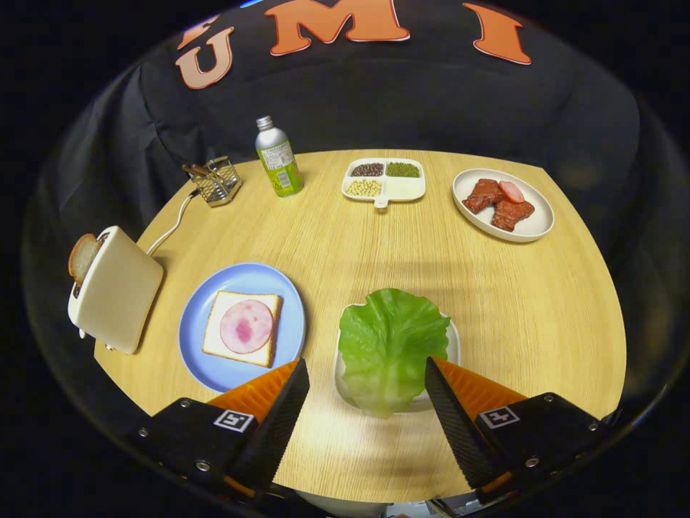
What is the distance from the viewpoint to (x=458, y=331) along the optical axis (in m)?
0.248

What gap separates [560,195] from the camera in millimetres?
364

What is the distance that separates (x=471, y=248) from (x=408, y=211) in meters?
0.131

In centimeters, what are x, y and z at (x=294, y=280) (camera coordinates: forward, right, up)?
(34.0, -7.5, -3.5)

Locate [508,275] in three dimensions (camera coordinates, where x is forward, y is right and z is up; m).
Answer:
(0.279, 0.233, -0.025)

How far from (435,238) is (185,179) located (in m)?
1.115

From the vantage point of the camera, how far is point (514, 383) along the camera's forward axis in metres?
0.188

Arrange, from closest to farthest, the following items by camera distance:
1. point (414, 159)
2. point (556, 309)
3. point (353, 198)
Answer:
1. point (556, 309)
2. point (353, 198)
3. point (414, 159)

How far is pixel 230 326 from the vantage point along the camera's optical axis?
273mm

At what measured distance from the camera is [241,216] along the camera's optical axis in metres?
0.464

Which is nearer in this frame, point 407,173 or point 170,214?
point 407,173

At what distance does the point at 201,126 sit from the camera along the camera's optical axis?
679mm

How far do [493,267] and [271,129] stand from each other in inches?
17.88

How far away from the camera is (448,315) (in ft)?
0.867

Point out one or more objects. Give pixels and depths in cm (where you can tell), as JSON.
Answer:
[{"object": "blue plate", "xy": [193, 339], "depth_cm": 27.7}, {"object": "toaster", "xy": [116, 290]}, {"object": "white tray", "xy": [452, 344]}, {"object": "leafy greens", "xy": [392, 347]}]

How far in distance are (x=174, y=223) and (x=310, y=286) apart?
0.494 metres

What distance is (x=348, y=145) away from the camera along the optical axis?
63.9 cm

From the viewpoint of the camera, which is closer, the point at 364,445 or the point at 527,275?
the point at 364,445
